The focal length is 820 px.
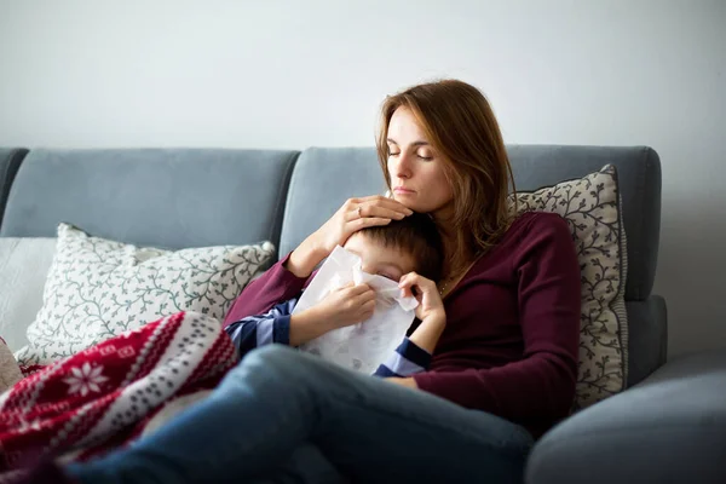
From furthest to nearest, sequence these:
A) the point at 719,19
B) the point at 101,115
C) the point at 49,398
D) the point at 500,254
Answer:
the point at 101,115 → the point at 719,19 → the point at 500,254 → the point at 49,398

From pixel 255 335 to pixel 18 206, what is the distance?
116 cm

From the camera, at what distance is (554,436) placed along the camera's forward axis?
114 centimetres

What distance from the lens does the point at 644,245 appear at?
1.71 metres

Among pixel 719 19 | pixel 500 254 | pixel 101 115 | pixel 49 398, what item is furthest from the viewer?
pixel 101 115

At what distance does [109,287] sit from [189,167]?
15.9 inches

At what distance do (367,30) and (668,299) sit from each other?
1.08 meters

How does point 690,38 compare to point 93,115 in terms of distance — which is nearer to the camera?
point 690,38

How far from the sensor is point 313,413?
111 centimetres

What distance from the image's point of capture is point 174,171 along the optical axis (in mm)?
2207

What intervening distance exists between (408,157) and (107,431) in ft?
2.55

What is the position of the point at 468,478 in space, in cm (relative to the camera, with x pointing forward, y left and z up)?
(119, -15, -35)

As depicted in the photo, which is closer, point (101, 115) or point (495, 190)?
point (495, 190)

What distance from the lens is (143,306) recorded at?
1933 millimetres

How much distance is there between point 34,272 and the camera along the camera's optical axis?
86.7 inches

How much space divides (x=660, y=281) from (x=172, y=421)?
4.68ft

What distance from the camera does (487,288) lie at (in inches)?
60.7

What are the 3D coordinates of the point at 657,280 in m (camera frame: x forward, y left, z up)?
(2.04, -0.74, -0.10)

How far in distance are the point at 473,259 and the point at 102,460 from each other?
0.89 meters

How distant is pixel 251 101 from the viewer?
250 cm

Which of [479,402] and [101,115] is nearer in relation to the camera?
[479,402]

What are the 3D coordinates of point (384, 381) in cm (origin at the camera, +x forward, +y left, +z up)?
(119, -3, -20)

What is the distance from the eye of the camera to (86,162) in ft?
7.66
